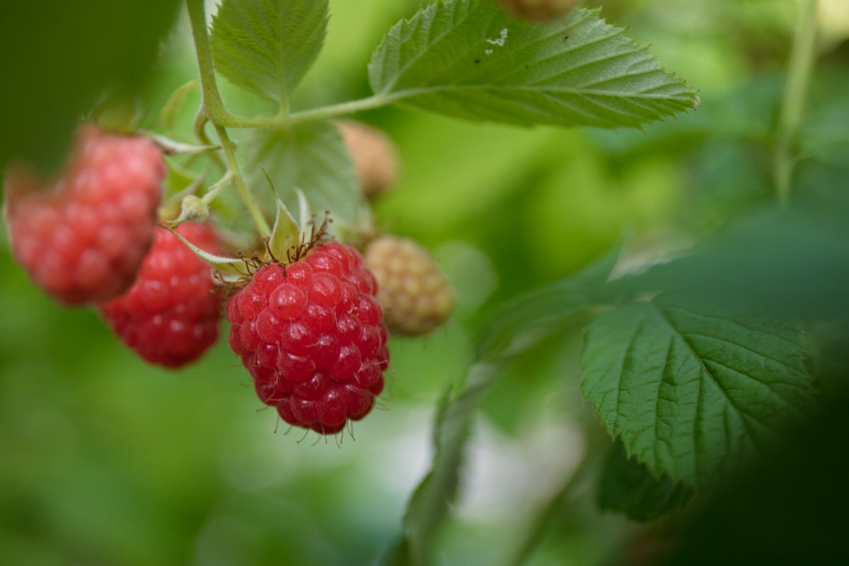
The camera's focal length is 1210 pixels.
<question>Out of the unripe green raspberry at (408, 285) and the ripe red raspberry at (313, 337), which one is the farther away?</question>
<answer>That would be the unripe green raspberry.</answer>
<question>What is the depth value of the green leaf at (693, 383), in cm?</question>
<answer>Maybe 14.1 cm.</answer>
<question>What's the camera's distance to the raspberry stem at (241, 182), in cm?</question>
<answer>Roughly 14.0 cm from the viewpoint.</answer>
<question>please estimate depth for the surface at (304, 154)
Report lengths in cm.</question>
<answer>It's about 16.2 cm away.</answer>
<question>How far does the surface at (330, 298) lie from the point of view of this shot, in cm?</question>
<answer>The camera is 13.9 cm from the surface at (330, 298).</answer>
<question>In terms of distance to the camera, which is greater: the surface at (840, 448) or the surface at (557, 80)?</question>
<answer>The surface at (557, 80) lies farther out.</answer>
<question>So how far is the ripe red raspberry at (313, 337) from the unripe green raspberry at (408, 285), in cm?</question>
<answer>About 3.3 cm, straight-line.</answer>
